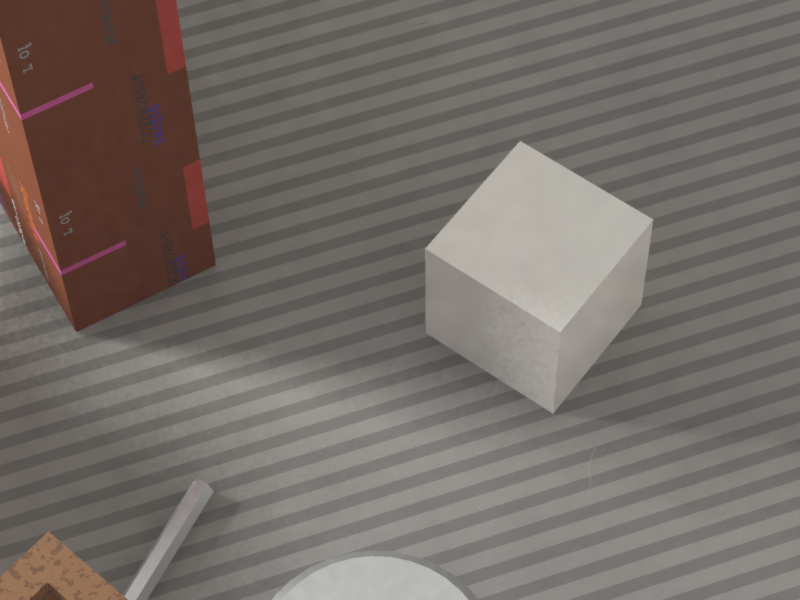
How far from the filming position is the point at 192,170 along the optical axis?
82.9 centimetres

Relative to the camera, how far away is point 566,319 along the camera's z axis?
0.804 metres

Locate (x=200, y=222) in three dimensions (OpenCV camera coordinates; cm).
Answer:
(-7.4, -2.9, 85.8)

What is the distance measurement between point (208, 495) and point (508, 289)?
13.1 centimetres

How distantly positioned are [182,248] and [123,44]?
0.128 meters

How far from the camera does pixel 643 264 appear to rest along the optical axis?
0.847 m

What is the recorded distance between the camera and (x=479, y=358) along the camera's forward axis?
0.857m

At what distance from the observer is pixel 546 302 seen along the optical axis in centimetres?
80.8

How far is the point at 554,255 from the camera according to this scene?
81.8 cm

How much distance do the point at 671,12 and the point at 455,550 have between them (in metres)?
0.258

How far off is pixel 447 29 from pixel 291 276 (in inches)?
5.23

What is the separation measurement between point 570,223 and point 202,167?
16.4 centimetres

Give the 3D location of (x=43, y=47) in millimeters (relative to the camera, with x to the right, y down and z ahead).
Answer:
(-113, -80, 734)

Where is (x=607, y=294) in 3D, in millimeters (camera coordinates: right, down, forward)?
(74, -2, 827)

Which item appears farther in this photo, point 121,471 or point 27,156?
point 121,471

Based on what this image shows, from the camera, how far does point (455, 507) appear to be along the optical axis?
0.831 metres

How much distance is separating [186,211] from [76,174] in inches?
2.47

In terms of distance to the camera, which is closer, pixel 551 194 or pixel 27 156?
pixel 27 156

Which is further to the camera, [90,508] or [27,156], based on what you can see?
[90,508]

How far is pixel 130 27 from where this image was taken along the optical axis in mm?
749

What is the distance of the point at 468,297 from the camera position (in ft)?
2.712
